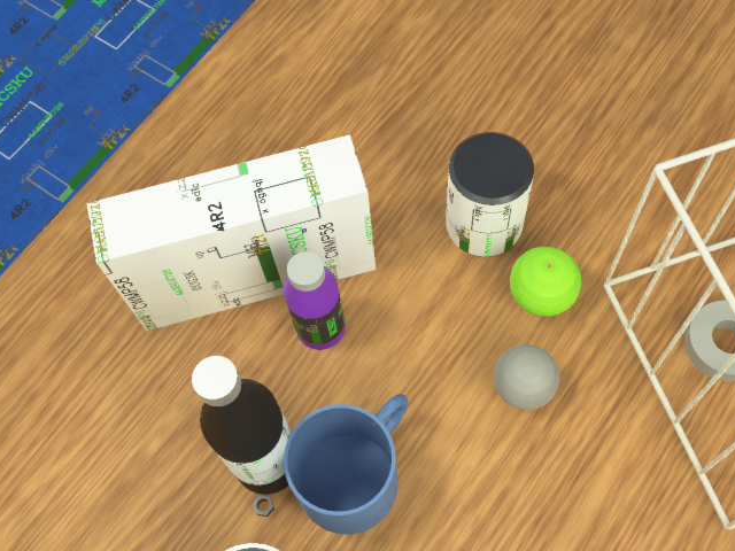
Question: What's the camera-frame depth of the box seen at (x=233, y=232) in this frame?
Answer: Roughly 758 mm from the viewpoint.

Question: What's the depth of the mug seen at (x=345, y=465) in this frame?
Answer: Roughly 812 mm from the viewpoint.

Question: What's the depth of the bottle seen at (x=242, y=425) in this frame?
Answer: Roughly 659 mm from the viewpoint.

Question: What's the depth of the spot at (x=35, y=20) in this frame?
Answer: Roughly 2094 mm from the viewpoint.

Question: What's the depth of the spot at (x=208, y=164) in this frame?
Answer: Roughly 954 mm from the viewpoint.

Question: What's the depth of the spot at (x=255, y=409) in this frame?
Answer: Roughly 664 mm from the viewpoint.

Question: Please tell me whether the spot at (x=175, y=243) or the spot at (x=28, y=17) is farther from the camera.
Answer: The spot at (x=28, y=17) is farther.

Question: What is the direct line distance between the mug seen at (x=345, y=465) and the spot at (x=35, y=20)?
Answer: Approximately 1655 mm.

